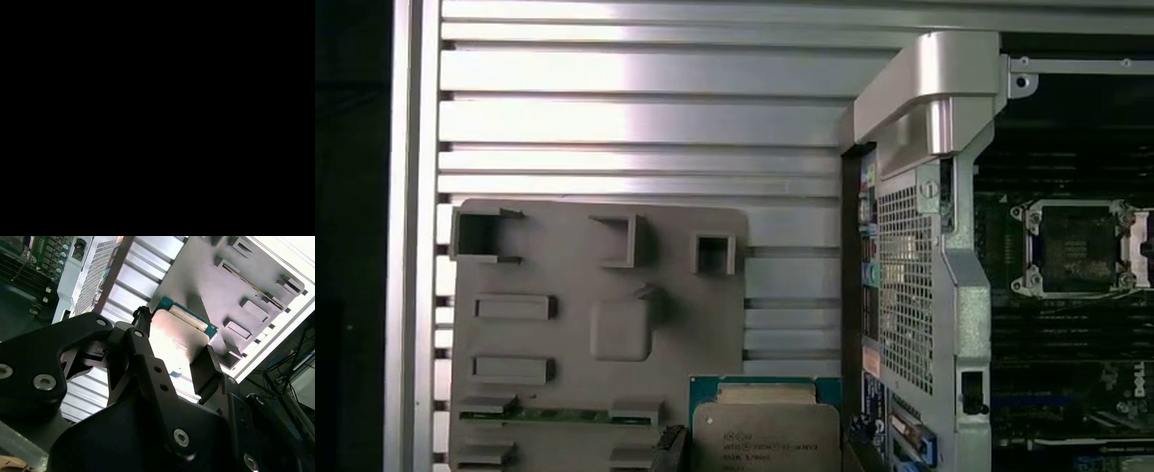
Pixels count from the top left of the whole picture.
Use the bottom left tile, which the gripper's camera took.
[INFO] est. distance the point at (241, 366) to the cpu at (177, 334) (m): 0.354
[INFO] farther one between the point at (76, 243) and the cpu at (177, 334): point at (76, 243)
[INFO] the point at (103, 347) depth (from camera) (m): 0.109
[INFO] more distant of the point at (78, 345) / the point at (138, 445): point at (78, 345)
